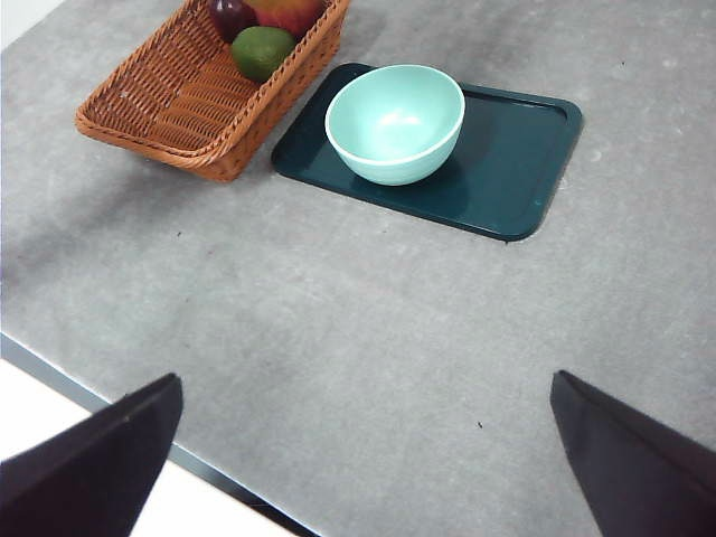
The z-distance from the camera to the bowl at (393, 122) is 47.6 cm.
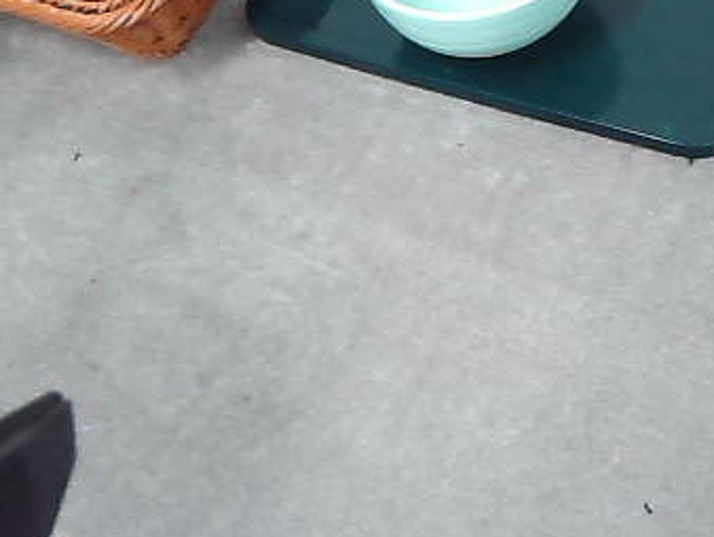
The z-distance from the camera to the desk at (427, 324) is 39.8 cm.
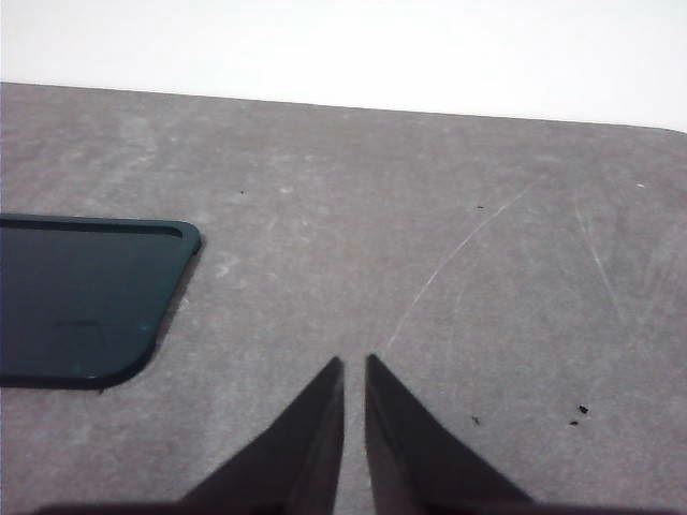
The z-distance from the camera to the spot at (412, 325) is 31.3 cm.
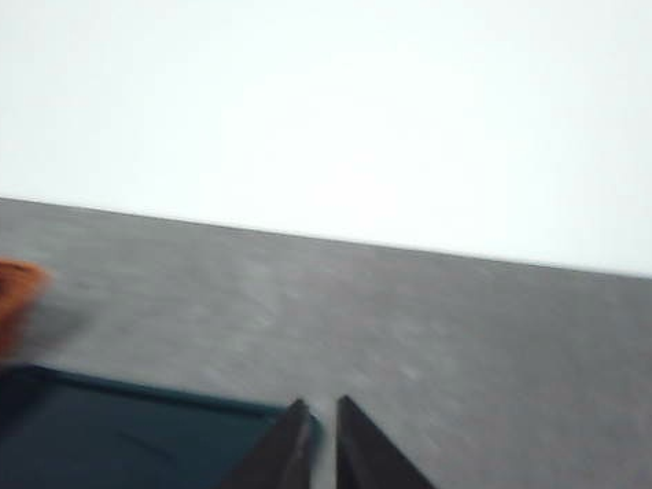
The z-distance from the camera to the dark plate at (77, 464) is 39.7 cm.
